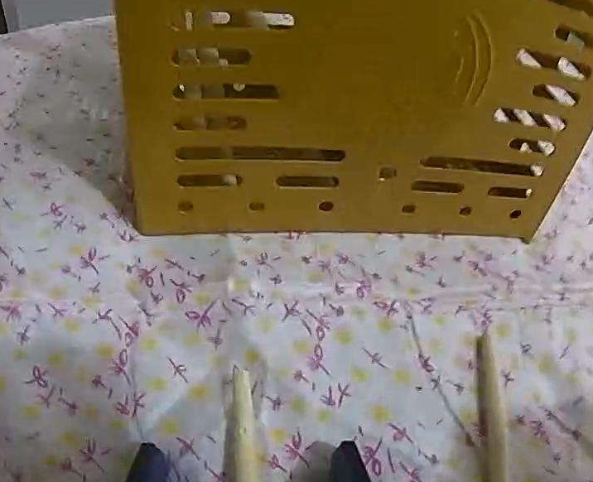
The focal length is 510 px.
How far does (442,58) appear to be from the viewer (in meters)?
0.13

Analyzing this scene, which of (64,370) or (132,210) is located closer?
(64,370)

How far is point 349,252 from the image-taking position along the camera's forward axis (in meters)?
0.17

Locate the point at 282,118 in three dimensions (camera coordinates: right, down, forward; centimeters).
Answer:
(-0.3, -3.4, 14.0)

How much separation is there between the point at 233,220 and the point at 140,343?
0.05 m

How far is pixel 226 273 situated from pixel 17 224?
7.4 centimetres

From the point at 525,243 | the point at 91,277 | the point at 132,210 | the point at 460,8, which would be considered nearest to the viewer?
the point at 460,8

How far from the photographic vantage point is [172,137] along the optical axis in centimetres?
13.9

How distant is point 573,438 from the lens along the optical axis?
0.13m

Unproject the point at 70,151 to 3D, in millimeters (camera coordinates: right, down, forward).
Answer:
(-85, -37, 182)

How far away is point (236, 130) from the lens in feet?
0.46

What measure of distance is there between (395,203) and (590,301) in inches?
3.40

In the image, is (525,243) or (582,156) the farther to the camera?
(582,156)

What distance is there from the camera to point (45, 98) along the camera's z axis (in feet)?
0.68

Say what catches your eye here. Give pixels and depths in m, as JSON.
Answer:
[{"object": "mustard-yellow holder", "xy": [372, 80], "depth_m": 0.135}]

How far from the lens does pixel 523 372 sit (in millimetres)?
147

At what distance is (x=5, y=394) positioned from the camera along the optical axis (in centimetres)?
11.5

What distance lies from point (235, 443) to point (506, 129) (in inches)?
4.87
